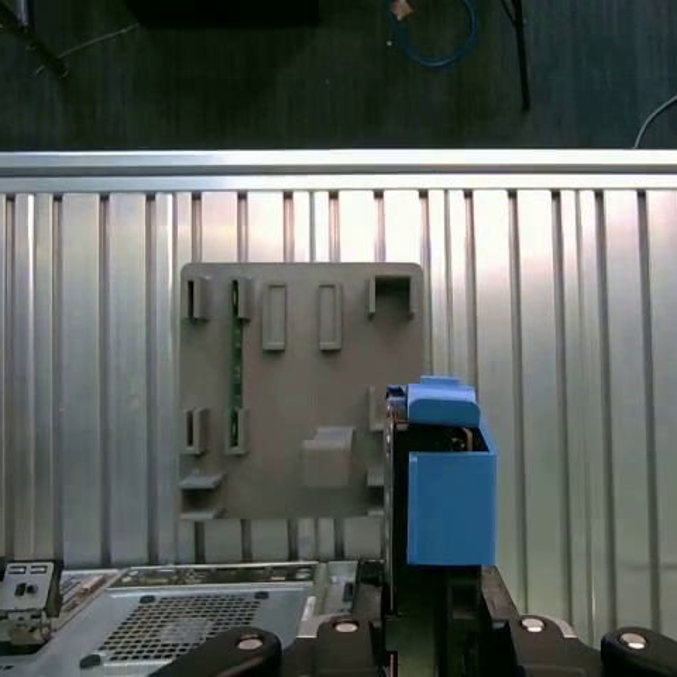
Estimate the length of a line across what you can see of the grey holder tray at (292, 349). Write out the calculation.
Actual span ≈ 21.5 cm
Opposite edges: (301, 264), (301, 516)
Span in pixels = 516 − 264 = 252 px
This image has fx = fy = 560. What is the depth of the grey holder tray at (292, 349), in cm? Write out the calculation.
Depth = focal length × actual span / span in pixels = 560 × 21.5 / 252 = 47.8 cm
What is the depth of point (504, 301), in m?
0.494
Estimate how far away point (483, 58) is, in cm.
134.4
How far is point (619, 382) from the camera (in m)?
0.496
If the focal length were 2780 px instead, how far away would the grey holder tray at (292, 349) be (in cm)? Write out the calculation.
Depth = focal length × actual span / span in pixels = 2780 × 21.5 / 252 = 237.2 cm
